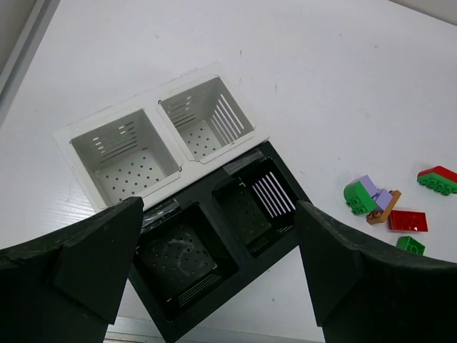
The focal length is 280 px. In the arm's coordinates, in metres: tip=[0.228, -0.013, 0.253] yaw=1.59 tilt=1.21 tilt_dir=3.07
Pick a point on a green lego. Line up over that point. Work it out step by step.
Green lego: at (359, 200)
Spot straight below the gripper: (181, 239)
Error right in the image ≈ 0.266 m
Error up in the image ≈ 0.066 m
Image right, in the arm's axes = (cos(yaw), sin(yaw)) = (cos(1.59), sin(1.59)) = (-0.019, 1.000)
Image up, in the arm's axes = (-sin(yaw), cos(yaw)) = (-1.000, -0.019)
Move = error right × image right + error up × image up = 0.266 × (-0.019, 1.000) + 0.066 × (-1.000, -0.019) = (-0.071, 0.265) m
Goal = tip + move = (0.228, -0.013) + (-0.071, 0.265) = (0.157, 0.252) m
Distance to move = √((-0.071)² + 0.265²) = 0.274 m
Lined up before the move (within 0.02 m)? 0.274 ≥ 0.02, so no
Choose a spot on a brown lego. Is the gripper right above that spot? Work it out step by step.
Brown lego: at (375, 217)
Spot straight below the gripper: (181, 239)
Error right in the image ≈ 0.298 m
Error up in the image ≈ 0.042 m
Image right, in the arm's axes = (cos(yaw), sin(yaw)) = (cos(1.59), sin(1.59)) = (-0.019, 1.000)
Image up, in the arm's axes = (-sin(yaw), cos(yaw)) = (-1.000, -0.019)
Move = error right × image right + error up × image up = 0.298 × (-0.019, 1.000) + 0.042 × (-1.000, -0.019) = (-0.048, 0.297) m
Goal = tip + move = (0.228, -0.013) + (-0.048, 0.297) = (0.180, 0.284) m
Distance to move = √((-0.048)² + 0.297²) = 0.301 m
Lined up (within 0.02 m)? 0.301 ≥ 0.02, so no
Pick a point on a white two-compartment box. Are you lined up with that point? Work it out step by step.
White two-compartment box: at (207, 116)
Spot straight below the gripper: (181, 239)
Error right in the image ≈ 0.024 m
Error up in the image ≈ 0.167 m
Image right, in the arm's axes = (cos(yaw), sin(yaw)) = (cos(1.59), sin(1.59)) = (-0.019, 1.000)
Image up, in the arm's axes = (-sin(yaw), cos(yaw)) = (-1.000, -0.019)
Move = error right × image right + error up × image up = 0.024 × (-0.019, 1.000) + 0.167 × (-1.000, -0.019) = (-0.167, 0.021) m
Goal = tip + move = (0.228, -0.013) + (-0.167, 0.021) = (0.061, 0.008) m
Distance to move = √((-0.167)² + 0.021²) = 0.168 m
Lined up (within 0.02 m)? 0.168 ≥ 0.02, so no
